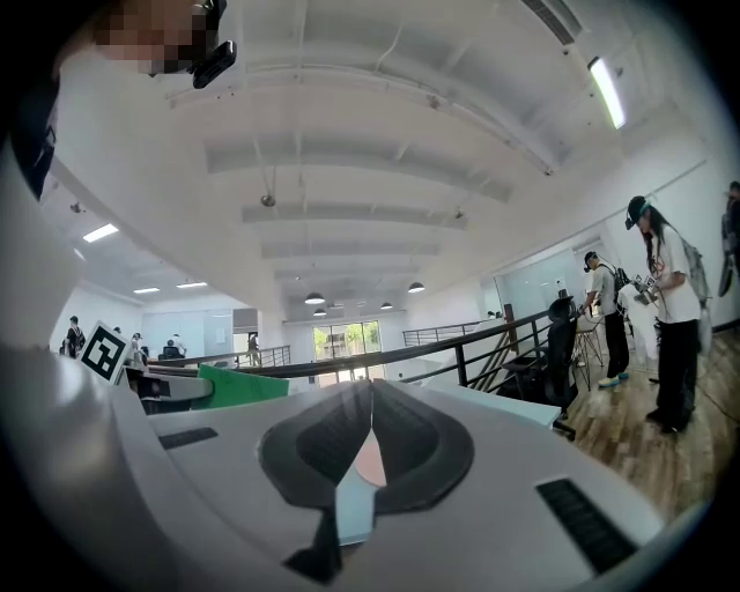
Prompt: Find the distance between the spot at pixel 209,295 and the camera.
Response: It's roughly 4.66m from the lens.

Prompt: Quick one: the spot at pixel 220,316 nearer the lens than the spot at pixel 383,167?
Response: no

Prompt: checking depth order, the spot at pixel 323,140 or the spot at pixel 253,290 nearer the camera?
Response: The closer one is the spot at pixel 323,140.

